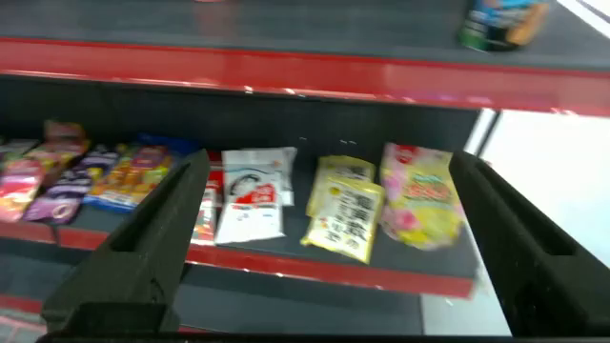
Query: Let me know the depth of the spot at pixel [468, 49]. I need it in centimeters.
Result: roughly 30.7 centimeters
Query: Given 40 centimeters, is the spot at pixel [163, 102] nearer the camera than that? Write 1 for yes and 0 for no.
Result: 0
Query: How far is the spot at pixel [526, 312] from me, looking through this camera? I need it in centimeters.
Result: roughly 8.0 centimeters
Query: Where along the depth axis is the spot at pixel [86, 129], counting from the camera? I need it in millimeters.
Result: roughly 888 millimeters
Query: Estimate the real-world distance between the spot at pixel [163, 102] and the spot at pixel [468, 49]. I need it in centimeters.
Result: roughly 70.3 centimeters
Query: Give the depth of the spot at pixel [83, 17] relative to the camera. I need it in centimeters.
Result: roughly 39.9 centimeters
